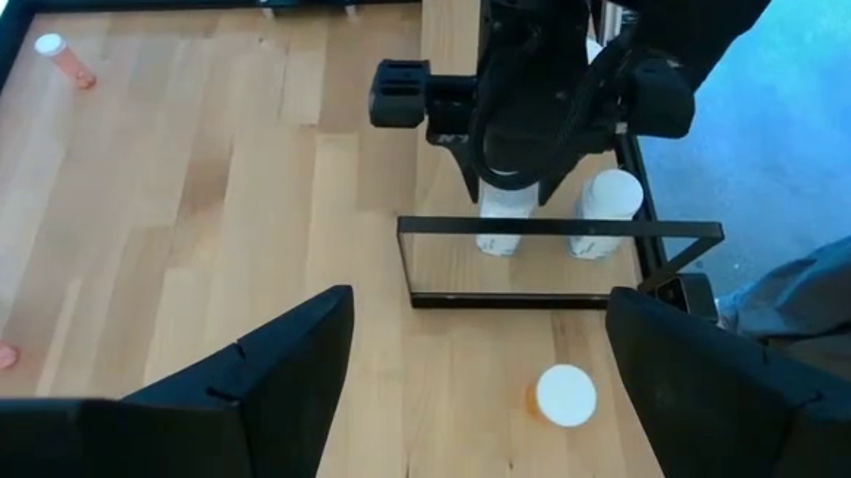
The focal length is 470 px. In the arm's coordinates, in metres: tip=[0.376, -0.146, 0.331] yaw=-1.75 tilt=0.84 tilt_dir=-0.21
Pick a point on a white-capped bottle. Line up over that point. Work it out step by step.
White-capped bottle: at (565, 395)
Spot straight below the gripper: (439, 439)
Offset right in the image ≈ 0.093 m
Offset up in the image ≈ 0.025 m
Image right, in the arm's axes = (cos(yaw), sin(yaw)) = (cos(-1.75), sin(-1.75)) = (-0.178, -0.984)
Image up, in the arm's axes = (-sin(yaw), cos(yaw)) = (0.984, -0.178)
Move = offset right × image right + offset up × image up = 0.093 × (-0.178, -0.984) + 0.025 × (0.984, -0.178) = (0.008, -0.096) m
Goal = tip + move = (0.376, -0.146) + (0.008, -0.096) = (0.384, -0.242) m
Distance to move = √(0.008² + (-0.096)²) = 0.096 m
Lined up before moving (within 0.02 m)? 0.096 ≥ 0.02, so no
